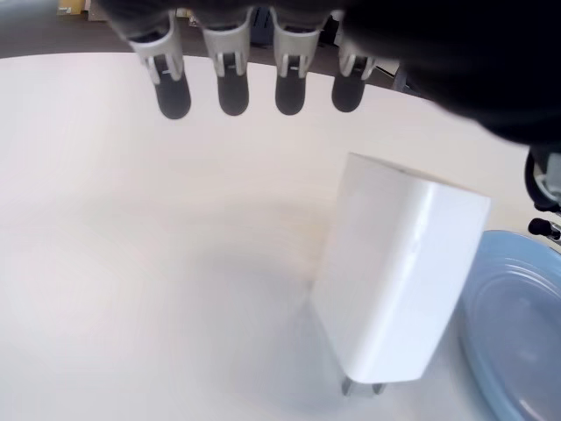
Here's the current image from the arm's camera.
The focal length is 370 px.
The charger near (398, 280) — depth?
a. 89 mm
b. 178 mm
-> a
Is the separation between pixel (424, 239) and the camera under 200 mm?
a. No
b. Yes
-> b
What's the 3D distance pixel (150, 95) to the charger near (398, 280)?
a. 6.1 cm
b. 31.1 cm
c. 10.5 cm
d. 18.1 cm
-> b
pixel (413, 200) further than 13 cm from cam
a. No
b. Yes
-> a
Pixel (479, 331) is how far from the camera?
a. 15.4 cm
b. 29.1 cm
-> a
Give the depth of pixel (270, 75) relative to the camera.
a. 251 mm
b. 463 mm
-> b
